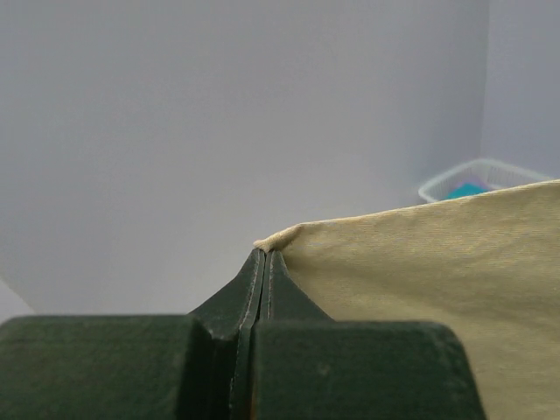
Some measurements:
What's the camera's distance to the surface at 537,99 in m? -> 0.821 metres
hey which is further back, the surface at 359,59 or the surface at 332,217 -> The surface at 332,217
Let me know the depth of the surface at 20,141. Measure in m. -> 0.546 metres
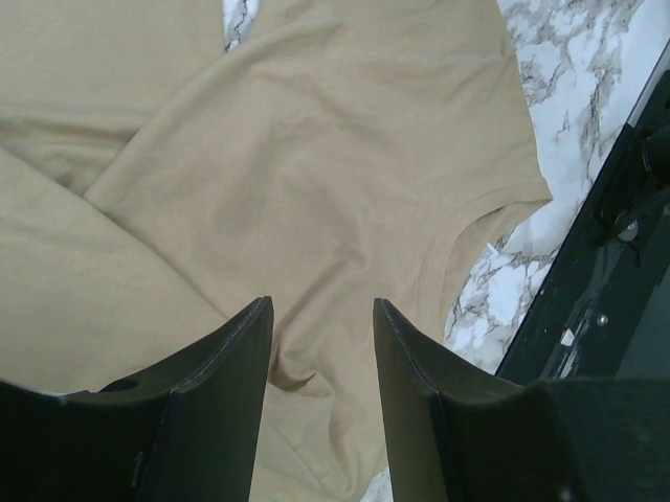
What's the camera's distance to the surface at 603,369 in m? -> 0.406 metres
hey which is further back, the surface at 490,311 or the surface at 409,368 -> The surface at 490,311
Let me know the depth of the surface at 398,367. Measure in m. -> 0.088 metres
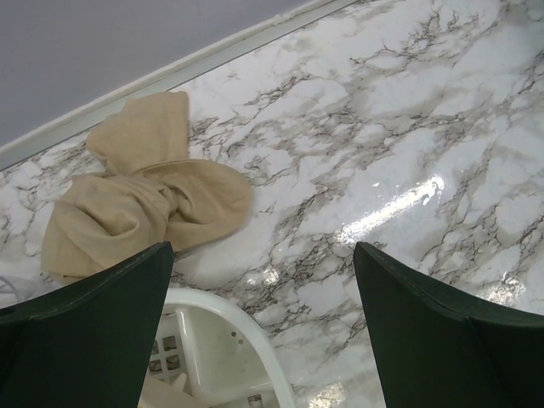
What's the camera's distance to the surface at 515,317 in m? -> 0.068 metres
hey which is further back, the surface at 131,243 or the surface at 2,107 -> The surface at 2,107
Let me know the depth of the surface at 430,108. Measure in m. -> 0.449 metres
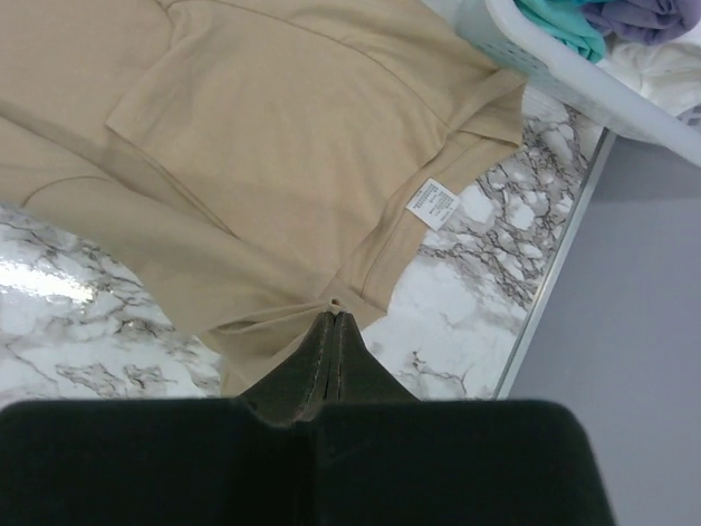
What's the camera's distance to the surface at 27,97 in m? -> 0.263 metres
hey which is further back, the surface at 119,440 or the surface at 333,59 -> The surface at 333,59
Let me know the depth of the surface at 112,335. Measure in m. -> 0.297 metres
